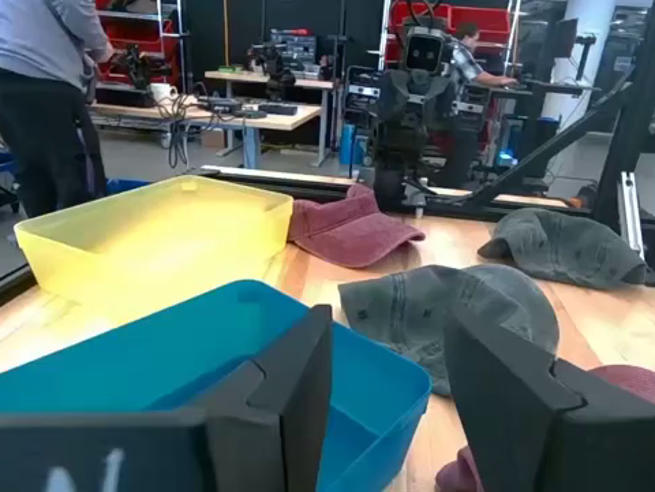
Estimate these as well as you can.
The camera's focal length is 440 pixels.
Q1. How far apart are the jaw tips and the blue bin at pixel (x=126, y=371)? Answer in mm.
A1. 264 mm

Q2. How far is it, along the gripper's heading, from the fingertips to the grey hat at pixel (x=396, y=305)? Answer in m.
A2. 0.278 m

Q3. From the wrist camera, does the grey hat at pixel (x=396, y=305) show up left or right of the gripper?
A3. right

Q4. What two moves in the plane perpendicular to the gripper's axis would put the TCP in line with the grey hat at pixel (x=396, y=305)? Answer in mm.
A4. right 32 mm, down 135 mm

